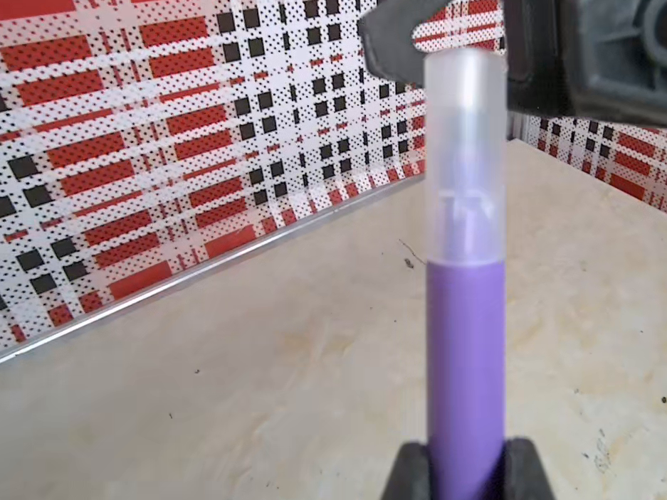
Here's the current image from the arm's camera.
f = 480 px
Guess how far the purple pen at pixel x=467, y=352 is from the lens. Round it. approx. 3 inches
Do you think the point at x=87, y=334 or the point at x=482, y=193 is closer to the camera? the point at x=482, y=193
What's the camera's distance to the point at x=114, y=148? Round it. approx. 24 inches
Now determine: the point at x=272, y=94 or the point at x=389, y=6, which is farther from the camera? the point at x=272, y=94
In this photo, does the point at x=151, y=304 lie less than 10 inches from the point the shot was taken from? no
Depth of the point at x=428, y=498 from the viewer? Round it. approx. 3 inches
